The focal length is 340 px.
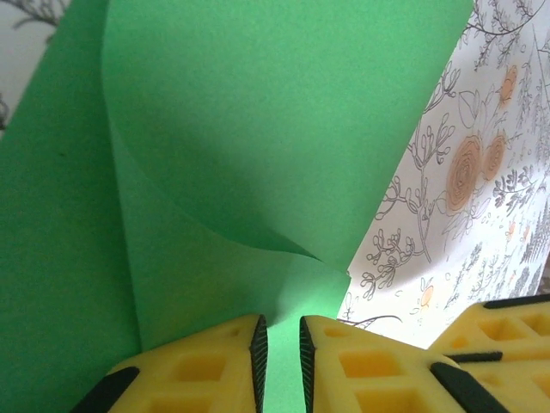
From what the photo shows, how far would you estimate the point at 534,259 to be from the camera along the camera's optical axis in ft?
1.202

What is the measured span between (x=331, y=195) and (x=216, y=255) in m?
0.039

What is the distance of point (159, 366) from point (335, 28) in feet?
0.276

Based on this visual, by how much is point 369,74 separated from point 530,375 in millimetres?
87

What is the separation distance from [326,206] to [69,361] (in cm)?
7.0

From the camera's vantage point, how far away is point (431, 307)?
7.34 inches

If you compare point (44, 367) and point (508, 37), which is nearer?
point (44, 367)

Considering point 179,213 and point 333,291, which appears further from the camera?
point 333,291

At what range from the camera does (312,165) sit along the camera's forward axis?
8.9cm

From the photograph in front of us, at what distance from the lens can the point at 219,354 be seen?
0.069 m

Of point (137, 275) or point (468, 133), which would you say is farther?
point (468, 133)

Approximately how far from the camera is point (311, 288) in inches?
4.06

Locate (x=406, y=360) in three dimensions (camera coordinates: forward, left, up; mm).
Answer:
(63, -25, -29)

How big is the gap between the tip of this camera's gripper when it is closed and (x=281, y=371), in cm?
2.0

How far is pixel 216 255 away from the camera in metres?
0.075

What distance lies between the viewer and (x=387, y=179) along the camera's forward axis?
0.118m

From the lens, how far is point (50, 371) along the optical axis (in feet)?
0.192

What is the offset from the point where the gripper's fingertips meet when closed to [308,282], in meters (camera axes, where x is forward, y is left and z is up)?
(0.008, -0.008, 0.012)

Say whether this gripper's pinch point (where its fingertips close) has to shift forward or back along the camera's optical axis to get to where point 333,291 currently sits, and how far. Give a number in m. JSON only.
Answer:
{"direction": "forward", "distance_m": 0.018}

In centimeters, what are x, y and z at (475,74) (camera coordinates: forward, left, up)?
(14.5, -8.7, 5.8)

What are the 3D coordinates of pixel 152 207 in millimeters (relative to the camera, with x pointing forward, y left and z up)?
(62, 23, 0)

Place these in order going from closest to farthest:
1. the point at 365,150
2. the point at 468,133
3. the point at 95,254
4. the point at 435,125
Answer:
the point at 95,254 → the point at 365,150 → the point at 435,125 → the point at 468,133

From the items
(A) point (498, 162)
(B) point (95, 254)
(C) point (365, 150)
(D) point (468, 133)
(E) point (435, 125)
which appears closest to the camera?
(B) point (95, 254)

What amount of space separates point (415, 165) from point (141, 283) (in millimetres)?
108

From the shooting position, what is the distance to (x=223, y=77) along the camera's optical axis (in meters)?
0.065

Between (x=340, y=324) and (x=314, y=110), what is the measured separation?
0.173 ft

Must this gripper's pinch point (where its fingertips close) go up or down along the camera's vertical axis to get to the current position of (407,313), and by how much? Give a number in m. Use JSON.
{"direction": "down", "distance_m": 0.019}
